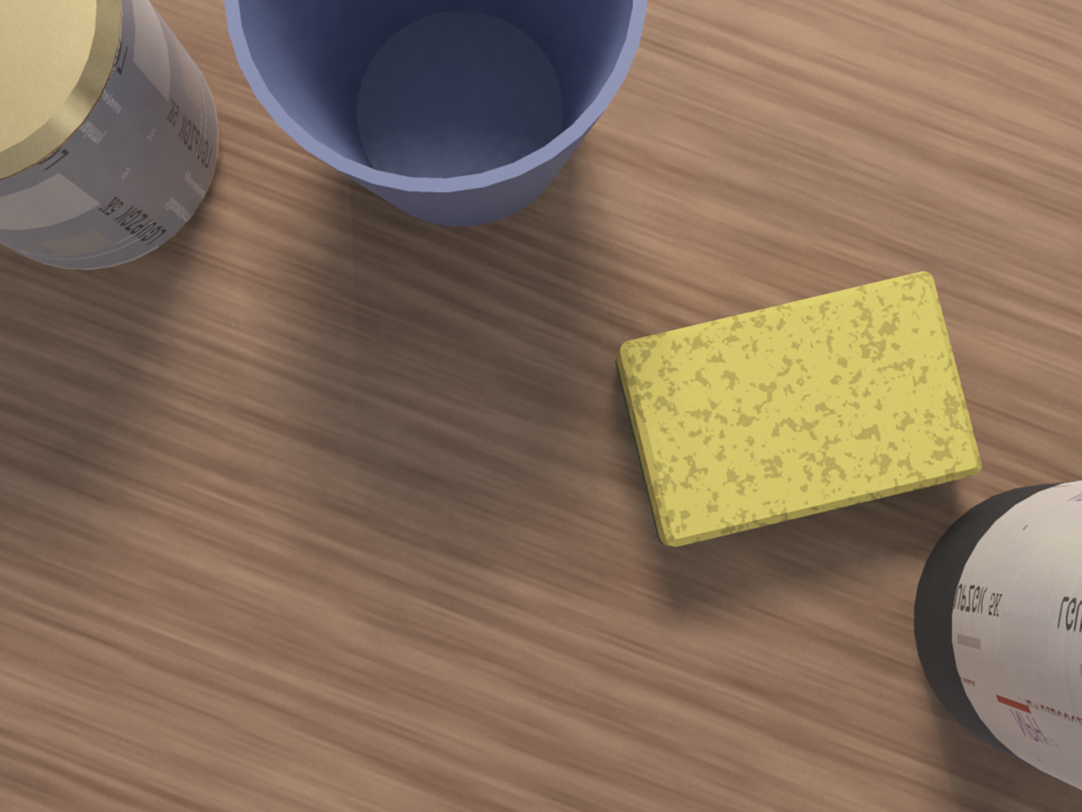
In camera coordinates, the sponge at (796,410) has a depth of 40.0 centimeters.
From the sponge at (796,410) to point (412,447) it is 10.7 centimeters.
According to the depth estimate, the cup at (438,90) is 43.2 centimeters from the camera.
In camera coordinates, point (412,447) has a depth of 42.8 centimeters.
